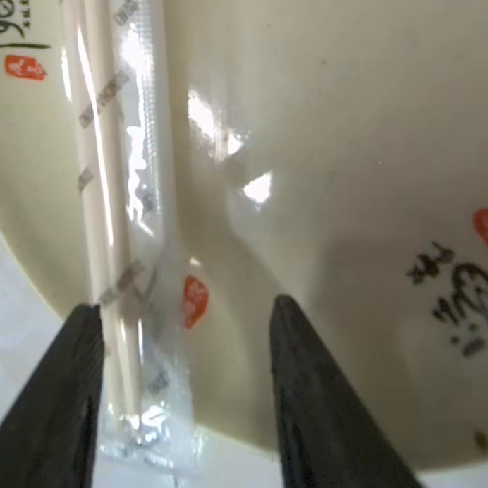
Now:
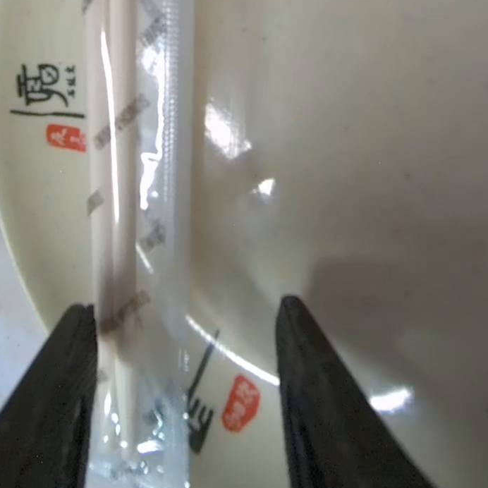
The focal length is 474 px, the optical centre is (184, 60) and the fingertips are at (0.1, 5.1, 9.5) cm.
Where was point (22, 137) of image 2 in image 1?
out of view
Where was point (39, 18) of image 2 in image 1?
out of view
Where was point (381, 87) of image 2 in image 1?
out of view
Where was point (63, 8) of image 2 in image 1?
out of view
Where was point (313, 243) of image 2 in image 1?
[252, 141]
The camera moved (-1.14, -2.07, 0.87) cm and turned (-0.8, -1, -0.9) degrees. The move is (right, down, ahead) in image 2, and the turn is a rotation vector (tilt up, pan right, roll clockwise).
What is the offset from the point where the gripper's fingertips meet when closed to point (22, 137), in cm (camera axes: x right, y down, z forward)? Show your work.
Match in image 1: out of view, so can't triangulate
Depth ≈ 11.5 cm
Right of the camera ≈ -3.9 cm
Down from the camera ≈ 1.7 cm
From the fingertips = (right, down, depth) − fingertips = (-3.9, 1.7, 11.5) − (0.1, 5.1, 9.5) = (-4.0, -3.4, 2.0) cm
Would the fingertips close on that exact spot? no
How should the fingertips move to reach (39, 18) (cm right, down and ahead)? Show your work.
Match in image 1: out of view, so can't triangulate
Depth ≈ 10.7 cm
Right of the camera = (x − centre x) × depth / focal length = (39 − 184) × 10.7 / 474 = -3.3 cm
Down from the camera = (y − centre y) × depth / focal length = (18 − 60) × 10.7 / 474 = -0.9 cm
From the fingertips = (right, down, depth) − fingertips = (-3.3, -0.9, 10.7) − (0.1, 5.1, 9.5) = (-3.4, -6.0, 1.2) cm
Would the fingertips close on that exact spot? no
